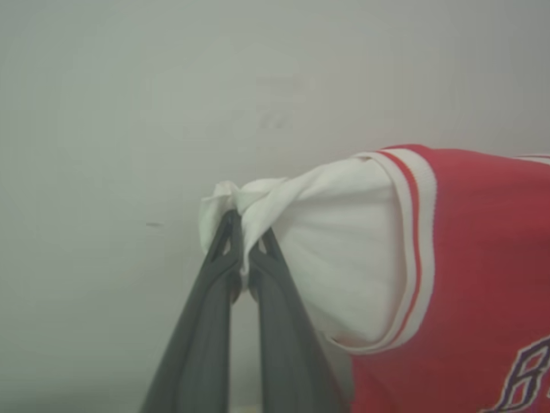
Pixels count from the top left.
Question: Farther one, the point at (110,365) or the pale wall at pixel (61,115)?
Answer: The point at (110,365).

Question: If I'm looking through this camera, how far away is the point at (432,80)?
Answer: 9.0 in.

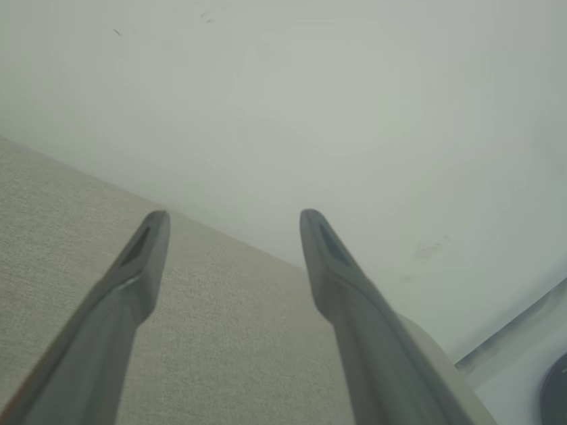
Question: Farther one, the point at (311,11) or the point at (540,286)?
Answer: The point at (540,286).

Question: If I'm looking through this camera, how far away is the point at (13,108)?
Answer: 18.4 in.

